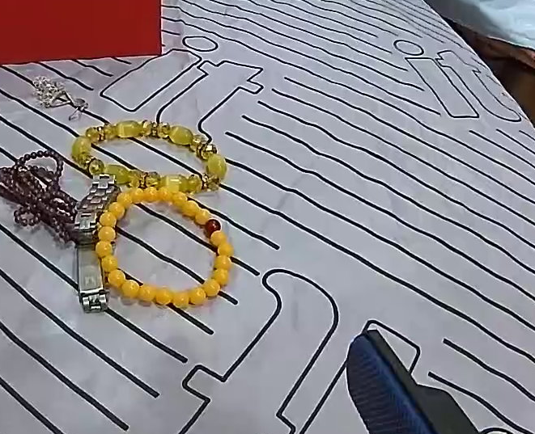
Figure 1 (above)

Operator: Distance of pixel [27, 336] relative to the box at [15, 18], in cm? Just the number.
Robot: 22.2
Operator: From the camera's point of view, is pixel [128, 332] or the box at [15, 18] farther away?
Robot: box at [15, 18]
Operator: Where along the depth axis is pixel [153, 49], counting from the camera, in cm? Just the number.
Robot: 33.5
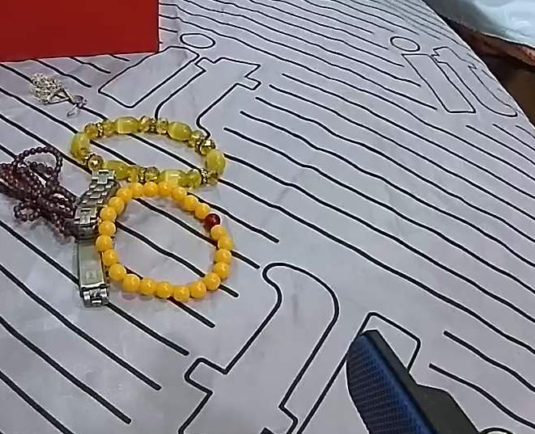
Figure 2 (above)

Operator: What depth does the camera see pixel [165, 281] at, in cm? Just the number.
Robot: 21.3
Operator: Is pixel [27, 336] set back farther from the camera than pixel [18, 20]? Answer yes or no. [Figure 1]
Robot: no
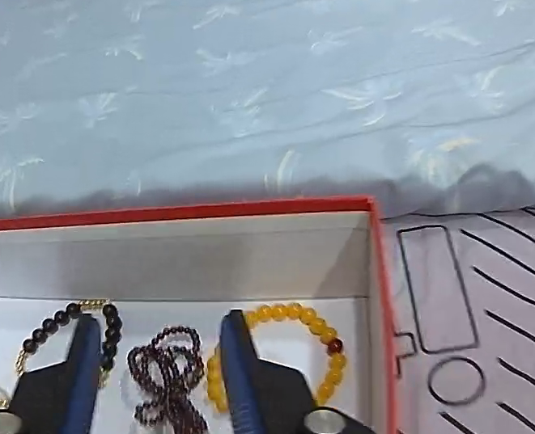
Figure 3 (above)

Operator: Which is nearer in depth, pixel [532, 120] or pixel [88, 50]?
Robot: pixel [532, 120]
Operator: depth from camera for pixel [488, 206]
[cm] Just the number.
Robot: 26.1
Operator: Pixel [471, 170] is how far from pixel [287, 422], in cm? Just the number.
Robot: 20.7
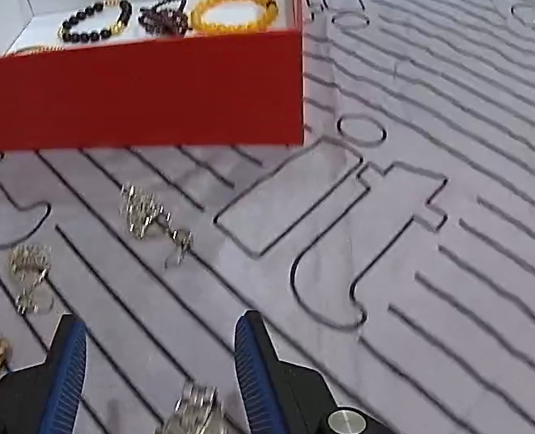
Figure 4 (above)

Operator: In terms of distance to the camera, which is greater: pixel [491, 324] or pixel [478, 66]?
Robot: pixel [478, 66]
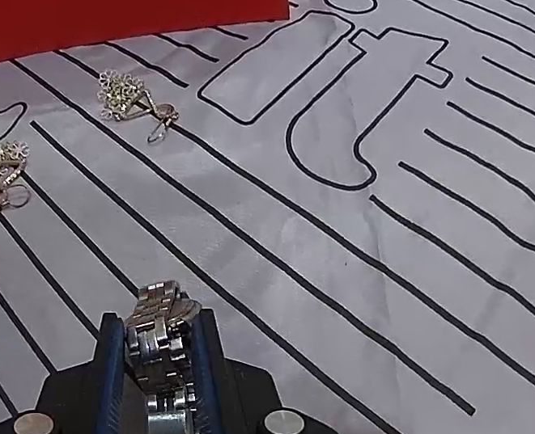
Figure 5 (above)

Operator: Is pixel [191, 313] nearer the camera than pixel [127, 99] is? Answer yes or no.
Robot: yes
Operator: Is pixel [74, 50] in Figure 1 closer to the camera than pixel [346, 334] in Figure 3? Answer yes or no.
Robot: no
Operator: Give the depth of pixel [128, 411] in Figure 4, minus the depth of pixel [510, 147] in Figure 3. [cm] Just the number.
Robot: -8.4
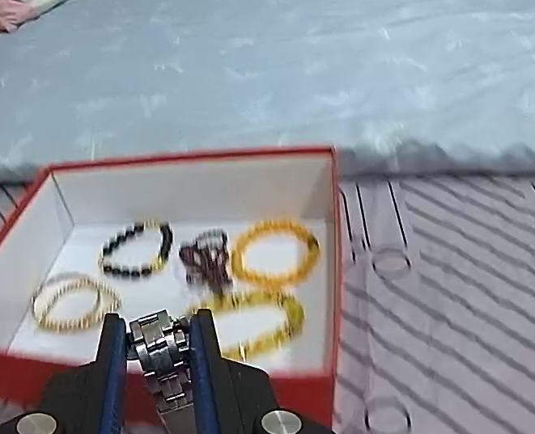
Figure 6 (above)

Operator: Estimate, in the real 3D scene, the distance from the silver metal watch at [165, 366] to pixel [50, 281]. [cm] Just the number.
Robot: 28.5
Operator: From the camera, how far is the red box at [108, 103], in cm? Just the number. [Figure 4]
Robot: 23.3
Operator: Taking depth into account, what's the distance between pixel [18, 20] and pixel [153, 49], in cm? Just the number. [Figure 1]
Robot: 9.8
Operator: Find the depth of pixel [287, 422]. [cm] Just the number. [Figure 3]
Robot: 8.4
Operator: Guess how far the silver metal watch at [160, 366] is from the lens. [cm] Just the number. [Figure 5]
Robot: 11.6
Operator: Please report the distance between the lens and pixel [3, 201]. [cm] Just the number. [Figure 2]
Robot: 23.4
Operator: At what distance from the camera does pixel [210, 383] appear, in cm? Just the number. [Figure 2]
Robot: 19.1
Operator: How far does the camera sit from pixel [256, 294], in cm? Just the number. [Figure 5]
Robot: 15.3
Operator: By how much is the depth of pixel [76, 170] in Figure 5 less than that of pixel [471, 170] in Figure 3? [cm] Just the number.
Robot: 6.5
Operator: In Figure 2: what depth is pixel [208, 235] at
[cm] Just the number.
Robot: 24.2
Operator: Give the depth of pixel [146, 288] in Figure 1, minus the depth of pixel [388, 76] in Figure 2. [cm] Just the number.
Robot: -15.2
